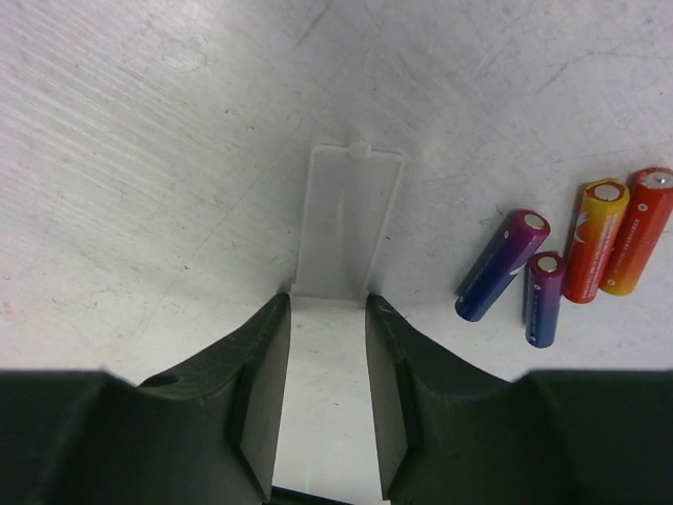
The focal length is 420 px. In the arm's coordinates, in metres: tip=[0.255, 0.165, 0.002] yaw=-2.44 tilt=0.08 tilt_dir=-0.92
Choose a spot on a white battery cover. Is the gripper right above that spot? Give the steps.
White battery cover: pixel (347, 216)
Going straight down, the gripper lands at: (326, 302)
Offset right in the picture ≈ 0.006 m
Offset up in the picture ≈ 0.042 m
Picture right, in the arm's axes = (cos(yaw), sin(yaw)) = (cos(-2.44), sin(-2.44)) = (-0.764, -0.645)
Picture up, in the arm's axes = (-sin(yaw), cos(yaw)) = (0.645, -0.764)
Move = offset right · picture right + offset up · picture up = 0.006 · (-0.764, -0.645) + 0.042 · (0.645, -0.764) = (0.023, -0.036) m
New position = tip + move = (0.255, 0.165) + (0.023, -0.036) = (0.278, 0.129) m
Length of the move = √(0.023² + (-0.036)²) = 0.043 m
Lined up (within 0.02 m)? 0.043 ≥ 0.02, so no
